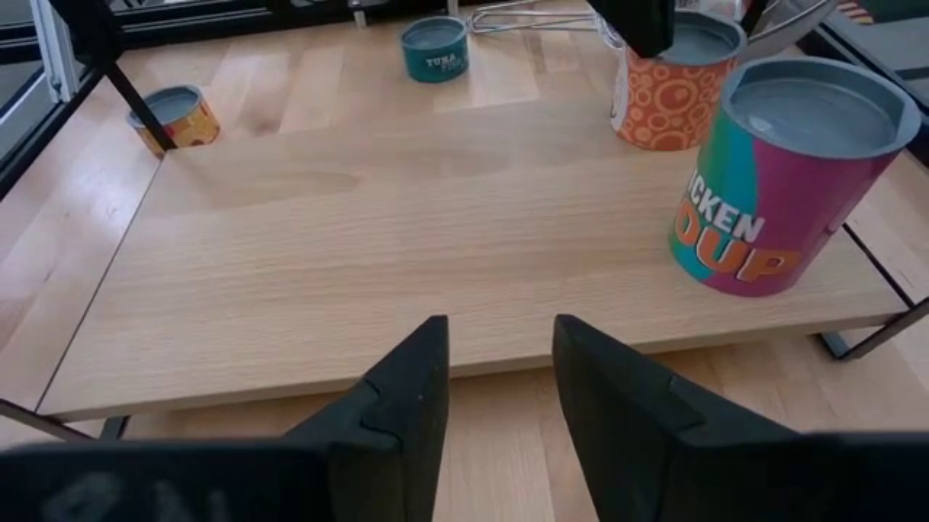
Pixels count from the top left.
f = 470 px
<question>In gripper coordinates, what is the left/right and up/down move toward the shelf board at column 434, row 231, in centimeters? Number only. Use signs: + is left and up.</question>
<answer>(3, -2)</answer>
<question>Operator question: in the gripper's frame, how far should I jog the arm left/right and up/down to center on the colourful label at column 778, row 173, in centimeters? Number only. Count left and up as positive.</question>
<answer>(-10, 3)</answer>
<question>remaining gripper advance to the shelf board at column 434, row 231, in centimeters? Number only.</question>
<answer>16</answer>
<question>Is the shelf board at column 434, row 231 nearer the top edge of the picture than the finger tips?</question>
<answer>yes</answer>
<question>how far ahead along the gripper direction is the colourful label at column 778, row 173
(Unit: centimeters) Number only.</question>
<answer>8</answer>
